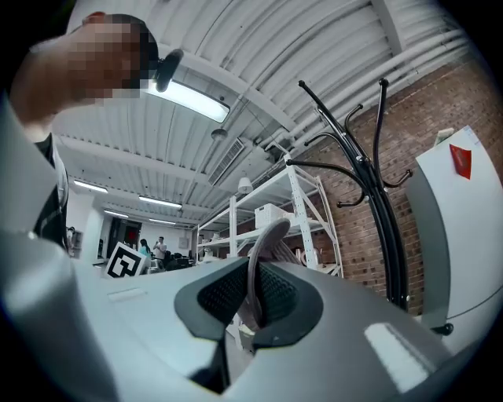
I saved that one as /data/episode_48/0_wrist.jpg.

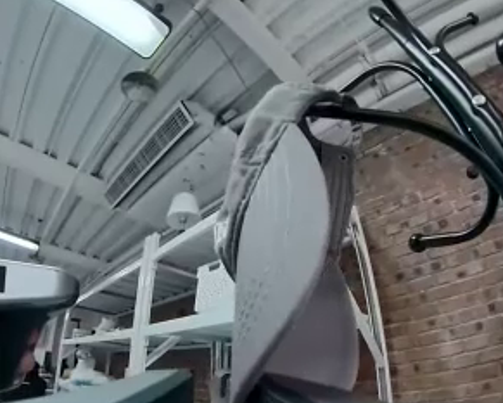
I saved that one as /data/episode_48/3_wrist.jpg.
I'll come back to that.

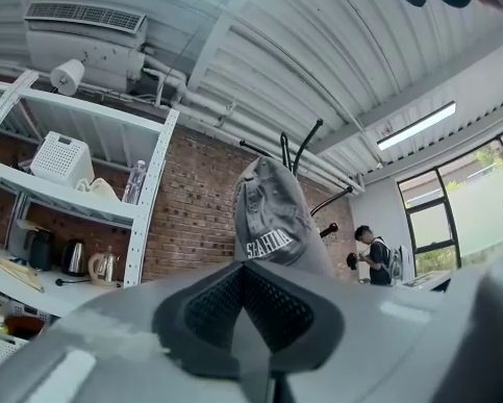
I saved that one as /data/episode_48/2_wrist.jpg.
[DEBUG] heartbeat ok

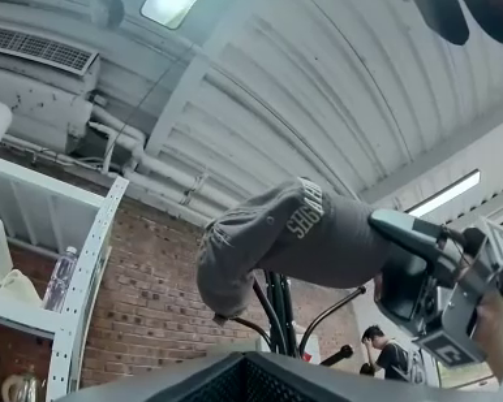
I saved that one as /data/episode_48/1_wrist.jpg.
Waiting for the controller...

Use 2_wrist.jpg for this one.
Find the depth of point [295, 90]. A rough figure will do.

1.4 m

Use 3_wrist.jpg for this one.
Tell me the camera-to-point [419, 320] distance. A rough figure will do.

0.9 m

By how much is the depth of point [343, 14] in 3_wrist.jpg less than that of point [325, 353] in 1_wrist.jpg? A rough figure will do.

0.4 m

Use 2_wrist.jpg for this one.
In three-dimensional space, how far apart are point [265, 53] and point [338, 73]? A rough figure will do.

0.7 m

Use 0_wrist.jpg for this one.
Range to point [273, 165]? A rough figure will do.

1.9 m

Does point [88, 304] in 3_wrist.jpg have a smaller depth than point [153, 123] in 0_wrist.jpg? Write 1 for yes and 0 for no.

0

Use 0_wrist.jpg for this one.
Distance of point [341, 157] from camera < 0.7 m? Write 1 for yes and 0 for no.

0

